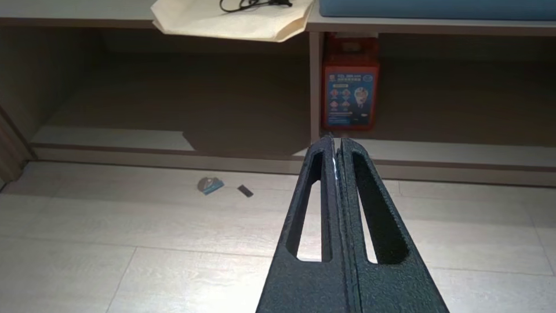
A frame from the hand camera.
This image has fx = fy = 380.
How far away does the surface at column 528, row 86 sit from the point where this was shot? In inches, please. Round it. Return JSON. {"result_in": 43}
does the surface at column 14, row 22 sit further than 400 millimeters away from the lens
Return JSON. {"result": true}
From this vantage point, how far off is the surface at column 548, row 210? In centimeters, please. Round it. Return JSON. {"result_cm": 86}
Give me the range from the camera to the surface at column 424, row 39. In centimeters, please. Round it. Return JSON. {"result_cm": 120}
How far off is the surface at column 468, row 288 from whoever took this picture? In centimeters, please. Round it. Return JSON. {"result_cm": 75}
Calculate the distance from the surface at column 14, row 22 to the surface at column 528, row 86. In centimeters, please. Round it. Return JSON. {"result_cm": 132}
